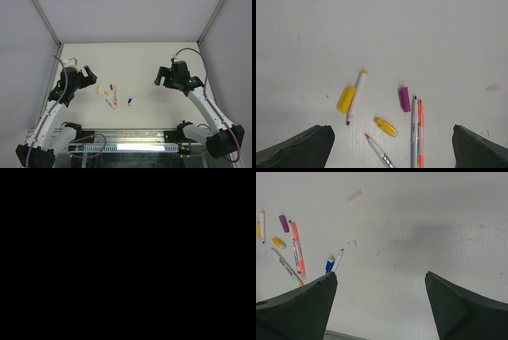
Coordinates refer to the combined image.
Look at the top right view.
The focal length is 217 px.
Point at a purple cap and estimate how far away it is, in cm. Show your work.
Position in the image: (404, 99)
Edges: (402, 86), (406, 112)
Size in pixels = sqrt((406 - 402)**2 + (112 - 86)**2) = 26 px
Physical size ~ 4.3 cm
Distance = focal length * physical size / size in pixels = 217 * 4.3 / 26 = 35.9 cm
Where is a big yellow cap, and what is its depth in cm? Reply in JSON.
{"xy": [346, 99], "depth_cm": 31.9}
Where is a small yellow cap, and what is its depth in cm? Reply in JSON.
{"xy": [386, 127], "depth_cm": 33.7}
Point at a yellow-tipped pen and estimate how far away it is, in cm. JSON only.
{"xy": [356, 94], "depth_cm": 32.7}
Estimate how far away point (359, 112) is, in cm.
33.3
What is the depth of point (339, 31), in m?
0.328
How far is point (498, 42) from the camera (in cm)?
46.2
